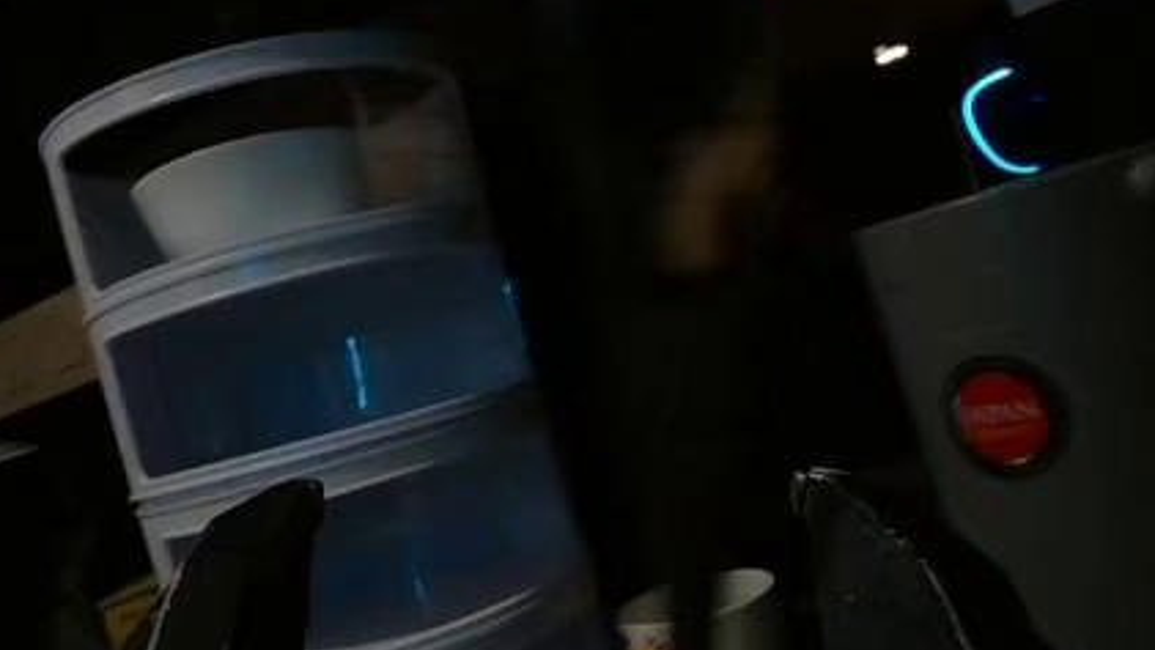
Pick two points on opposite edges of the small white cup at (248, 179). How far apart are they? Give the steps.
True size ~ 5.3 cm
Endpoints: (238, 141), (264, 237)
Size in the image = sqrt((264 - 238)**2 + (237 - 141)**2) = 99 px
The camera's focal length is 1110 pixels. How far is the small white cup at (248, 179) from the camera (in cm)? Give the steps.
Depth = focal length * true size / size in the image = 1110 * 5.3 / 99 = 59.4 cm
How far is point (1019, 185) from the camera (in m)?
0.41
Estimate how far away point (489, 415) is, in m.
0.57
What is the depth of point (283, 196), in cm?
58.7
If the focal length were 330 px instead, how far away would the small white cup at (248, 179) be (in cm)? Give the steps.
Depth = focal length * true size / size in the image = 330 * 5.3 / 99 = 17.7 cm
